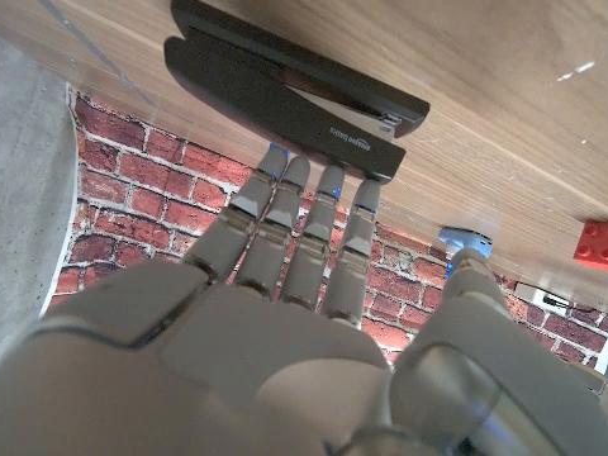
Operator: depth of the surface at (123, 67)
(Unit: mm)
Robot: 340 mm
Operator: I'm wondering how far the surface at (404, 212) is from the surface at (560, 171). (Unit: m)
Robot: 0.343 m
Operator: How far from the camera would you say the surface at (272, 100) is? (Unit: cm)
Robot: 14.9 cm
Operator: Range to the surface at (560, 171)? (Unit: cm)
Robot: 17.2 cm
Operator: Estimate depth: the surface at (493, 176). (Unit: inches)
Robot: 8.6 in
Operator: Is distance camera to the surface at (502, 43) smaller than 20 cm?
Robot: Yes
